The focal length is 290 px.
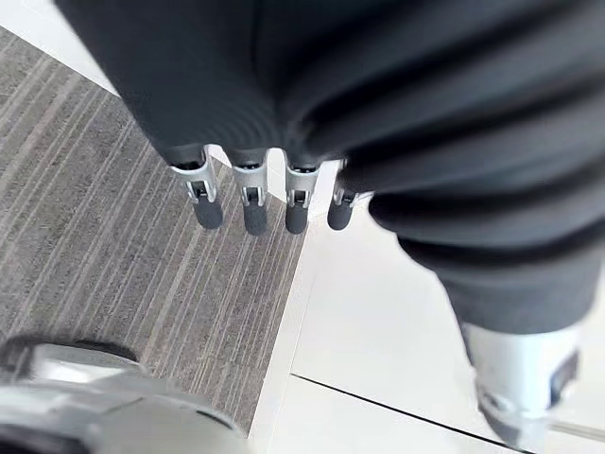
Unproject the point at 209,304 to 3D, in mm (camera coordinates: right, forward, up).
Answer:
(-204, 587, -141)

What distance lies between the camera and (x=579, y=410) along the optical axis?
0.25 meters

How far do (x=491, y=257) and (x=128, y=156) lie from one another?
623 millimetres

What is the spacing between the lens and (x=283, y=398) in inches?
23.30

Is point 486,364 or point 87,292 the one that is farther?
point 87,292

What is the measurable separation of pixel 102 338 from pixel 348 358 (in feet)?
1.36

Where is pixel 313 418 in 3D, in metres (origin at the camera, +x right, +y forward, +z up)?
(0.008, 0.503, -0.322)

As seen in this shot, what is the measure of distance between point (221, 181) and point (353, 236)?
31.9 cm

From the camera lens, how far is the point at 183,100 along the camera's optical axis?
6.8 centimetres

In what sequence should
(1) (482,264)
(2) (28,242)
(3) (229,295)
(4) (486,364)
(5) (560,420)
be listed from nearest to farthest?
(1) (482,264) < (4) (486,364) < (5) (560,420) < (2) (28,242) < (3) (229,295)

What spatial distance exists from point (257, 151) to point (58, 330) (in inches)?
21.13

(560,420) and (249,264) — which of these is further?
(249,264)

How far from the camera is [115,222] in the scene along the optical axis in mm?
511

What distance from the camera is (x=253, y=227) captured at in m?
0.18

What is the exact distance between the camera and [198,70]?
0.204 feet

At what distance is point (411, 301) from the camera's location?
438mm

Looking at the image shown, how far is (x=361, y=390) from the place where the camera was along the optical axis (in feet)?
1.46

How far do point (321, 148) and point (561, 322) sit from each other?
0.293ft

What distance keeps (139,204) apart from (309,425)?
505 millimetres

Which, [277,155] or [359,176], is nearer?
[359,176]

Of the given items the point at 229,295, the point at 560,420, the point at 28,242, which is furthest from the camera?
the point at 229,295

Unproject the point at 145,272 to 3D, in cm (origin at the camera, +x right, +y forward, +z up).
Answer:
(-30.0, 52.6, -6.9)

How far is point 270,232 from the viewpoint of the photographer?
0.70 m
